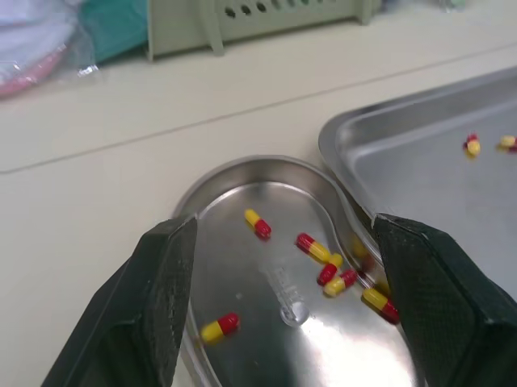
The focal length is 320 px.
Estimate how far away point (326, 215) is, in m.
0.20
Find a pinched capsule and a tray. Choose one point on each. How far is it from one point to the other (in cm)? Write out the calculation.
Pinched capsule: at (305, 242), depth: about 18.9 cm
Tray: at (300, 338), depth: about 15.7 cm
Gap across the image: about 4.3 cm
Depth gap = 18.9 - 15.7 = 3.2 cm
Total distance = sqrt(gap across the image^2 + depth gap^2) = sqrt(4.3^2 + 3.2^2) = 5.4 cm
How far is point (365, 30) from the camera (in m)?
0.40
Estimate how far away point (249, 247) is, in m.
0.19
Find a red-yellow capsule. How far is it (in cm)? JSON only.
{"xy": [259, 225], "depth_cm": 19.5}
